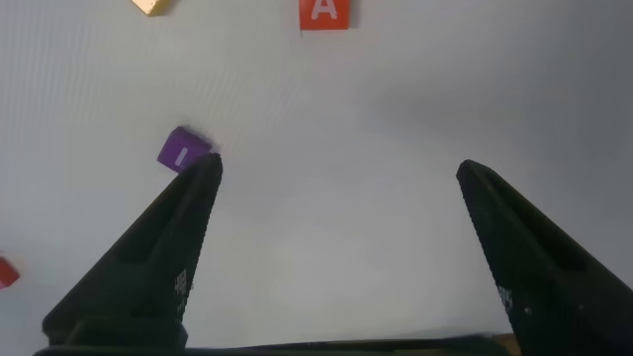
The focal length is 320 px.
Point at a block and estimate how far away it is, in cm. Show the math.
Location: (185, 146)
Edges: (173, 169), (195, 133)
Size in pixels = sqrt((195 - 173)**2 + (169 - 133)**2) = 42 px
Real size ~ 3.3 cm
Depth = focal length * real size / size in pixels = 320 * 3.3 / 42 = 25.1 cm
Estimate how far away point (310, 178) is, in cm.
26.6
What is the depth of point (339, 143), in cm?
25.0
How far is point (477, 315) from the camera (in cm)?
33.6
